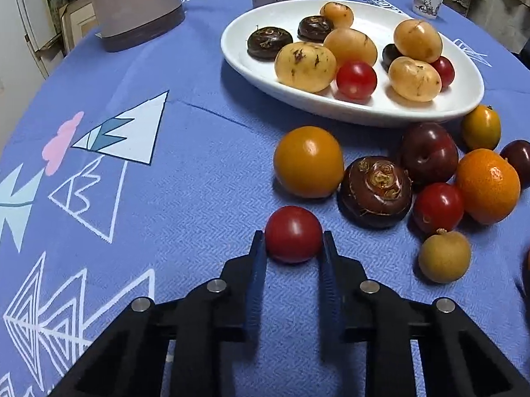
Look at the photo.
1. Give the 3D distance separating the large mandarin at 488,185 and the small red tomato at 294,239. Answer in mm. Just the number.
107
2. What is the distance between the orange-yellow tomato at 308,162 and the longan at 444,255, measured point to point? Answer in mm. Just the number.
83
3. How much jaw opening does the small red tomato at 294,239 require? Answer in mm. Just the number.
27
4. What's the z-distance of the large mandarin from the camera? Answer in mm. Just the number.
107
